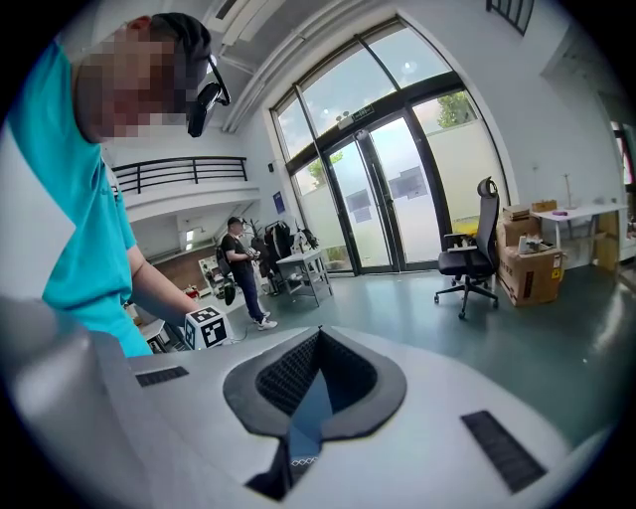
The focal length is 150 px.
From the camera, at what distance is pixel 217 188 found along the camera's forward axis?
2.84 m

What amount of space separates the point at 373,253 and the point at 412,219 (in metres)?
0.89

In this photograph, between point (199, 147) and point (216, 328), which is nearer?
point (216, 328)

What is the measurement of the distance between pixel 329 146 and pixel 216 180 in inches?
110.42

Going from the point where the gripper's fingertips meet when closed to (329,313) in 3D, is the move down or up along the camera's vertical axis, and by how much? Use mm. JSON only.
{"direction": "down", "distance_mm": 748}

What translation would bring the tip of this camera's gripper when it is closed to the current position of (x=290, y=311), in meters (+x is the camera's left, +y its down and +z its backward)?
(0.462, 0.874, -2.208)

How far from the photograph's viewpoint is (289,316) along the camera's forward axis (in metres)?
2.16

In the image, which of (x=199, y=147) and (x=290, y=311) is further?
(x=199, y=147)

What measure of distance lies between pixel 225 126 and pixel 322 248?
4.40 m

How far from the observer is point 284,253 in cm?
312.8

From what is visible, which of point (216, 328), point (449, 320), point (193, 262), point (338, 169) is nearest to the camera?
point (216, 328)

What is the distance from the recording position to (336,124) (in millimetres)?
2141

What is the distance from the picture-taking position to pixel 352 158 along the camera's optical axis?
7.527ft

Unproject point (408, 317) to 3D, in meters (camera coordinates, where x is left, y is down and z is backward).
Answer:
(-0.912, 0.648, -1.338)

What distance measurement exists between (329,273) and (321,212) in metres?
1.37

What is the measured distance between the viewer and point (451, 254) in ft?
4.09

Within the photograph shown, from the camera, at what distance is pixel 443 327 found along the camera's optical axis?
101.9 centimetres

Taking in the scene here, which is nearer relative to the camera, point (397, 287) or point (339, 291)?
point (397, 287)

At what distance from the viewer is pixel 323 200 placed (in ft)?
9.59

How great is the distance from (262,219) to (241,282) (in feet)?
7.53

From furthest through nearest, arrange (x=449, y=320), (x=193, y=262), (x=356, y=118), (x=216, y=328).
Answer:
(x=193, y=262) > (x=356, y=118) > (x=449, y=320) > (x=216, y=328)

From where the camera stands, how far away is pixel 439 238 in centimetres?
185.6

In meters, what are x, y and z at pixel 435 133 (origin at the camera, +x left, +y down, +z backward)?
(-1.606, -1.672, -1.423)

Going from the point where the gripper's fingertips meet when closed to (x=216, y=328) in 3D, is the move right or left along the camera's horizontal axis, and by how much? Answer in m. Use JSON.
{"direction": "left", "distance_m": 0.208}

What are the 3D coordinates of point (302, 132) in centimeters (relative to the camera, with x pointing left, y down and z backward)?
(36.8, -261.6, -269.8)

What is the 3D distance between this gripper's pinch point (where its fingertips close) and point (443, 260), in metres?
1.66

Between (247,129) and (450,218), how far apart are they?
502.0 cm
